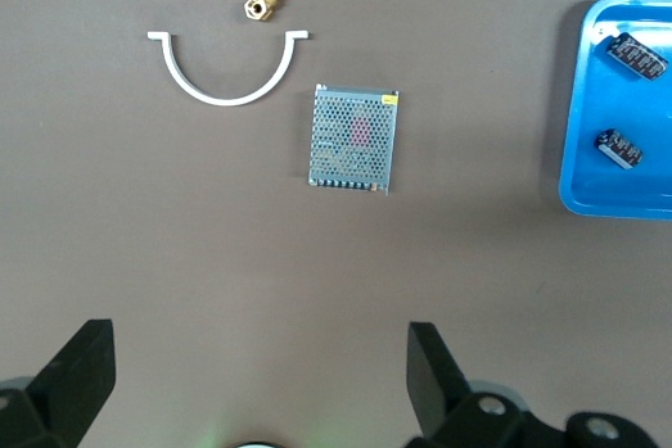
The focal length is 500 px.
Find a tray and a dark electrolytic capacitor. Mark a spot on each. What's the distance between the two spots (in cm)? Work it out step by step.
Tray: at (654, 113), depth ≈ 61.2 cm
Dark electrolytic capacitor: at (612, 143), depth ≈ 60.0 cm
Difference in the image plane ≈ 7.1 cm
Depth difference = 61.2 - 60.0 = 1.2 cm
Total distance = sqrt(difference in the image plane^2 + depth difference^2) = sqrt(7.1^2 + 1.2^2) = 7.2 cm
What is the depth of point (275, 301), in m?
0.691
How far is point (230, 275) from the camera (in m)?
0.688
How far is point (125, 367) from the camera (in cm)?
72.5
